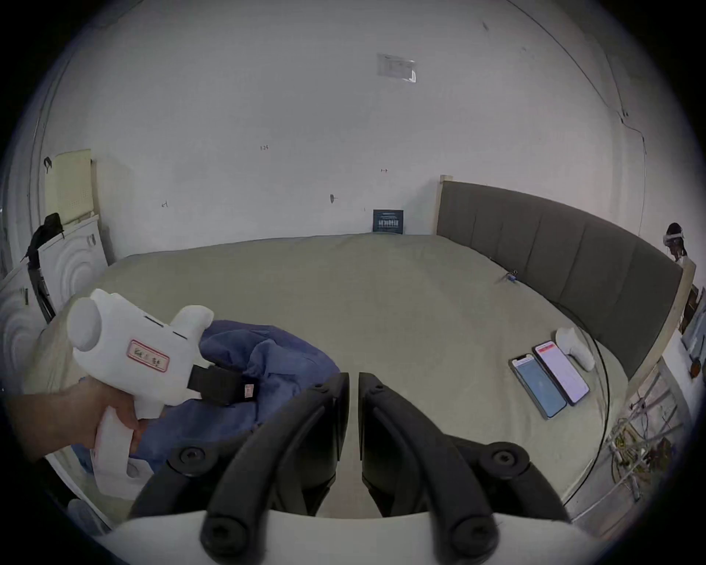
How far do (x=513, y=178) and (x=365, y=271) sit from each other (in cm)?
142.3

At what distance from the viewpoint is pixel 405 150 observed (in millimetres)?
943

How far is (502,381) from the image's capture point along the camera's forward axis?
269 millimetres

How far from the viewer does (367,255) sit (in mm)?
744

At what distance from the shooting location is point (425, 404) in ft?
0.84

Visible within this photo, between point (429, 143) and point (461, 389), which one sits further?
point (429, 143)

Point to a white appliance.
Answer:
(71, 264)

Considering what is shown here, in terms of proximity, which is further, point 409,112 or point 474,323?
point 409,112

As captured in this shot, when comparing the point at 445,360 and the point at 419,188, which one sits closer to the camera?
the point at 445,360

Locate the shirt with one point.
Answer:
(275, 359)

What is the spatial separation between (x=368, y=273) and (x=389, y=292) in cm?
11.6

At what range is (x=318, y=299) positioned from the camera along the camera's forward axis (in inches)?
19.02

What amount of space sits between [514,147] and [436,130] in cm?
71.6

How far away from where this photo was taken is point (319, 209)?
101.7 cm

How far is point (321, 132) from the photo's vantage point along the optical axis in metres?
0.84

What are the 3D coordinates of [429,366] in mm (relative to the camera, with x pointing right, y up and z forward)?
(126, -139, 313)

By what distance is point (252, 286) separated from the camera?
0.53m

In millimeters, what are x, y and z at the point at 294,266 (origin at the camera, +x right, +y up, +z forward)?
(-188, 54, 655)

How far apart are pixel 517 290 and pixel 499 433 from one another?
1.449 feet
